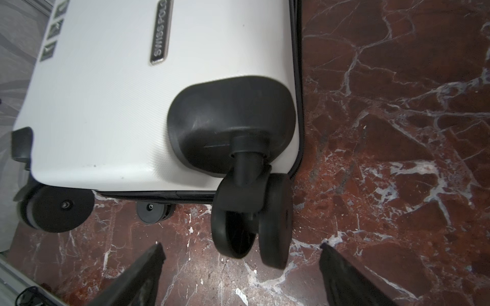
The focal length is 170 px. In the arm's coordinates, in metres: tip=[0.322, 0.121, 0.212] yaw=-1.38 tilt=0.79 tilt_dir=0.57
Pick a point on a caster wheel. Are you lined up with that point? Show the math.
Caster wheel: pixel (276, 220)
Spot straight below the gripper: (254, 238)
Error right in the image ≈ 0.021 m
Error up in the image ≈ 0.016 m
Image right, in the arm's axes = (cos(yaw), sin(yaw)) = (cos(-1.38), sin(-1.38)) = (0.190, -0.982)
Image up, in the arm's axes = (-sin(yaw), cos(yaw)) = (0.982, 0.190)
Move = error right × image right + error up × image up = 0.021 × (0.190, -0.982) + 0.016 × (0.982, 0.190) = (0.020, -0.018) m
Target = tip + move = (0.322, 0.121) + (0.020, -0.018) = (0.342, 0.103) m
Distance to move = √(0.020² + (-0.018)²) = 0.027 m
Lined up (within 0.02 m)? 0.027 ≥ 0.02, so no
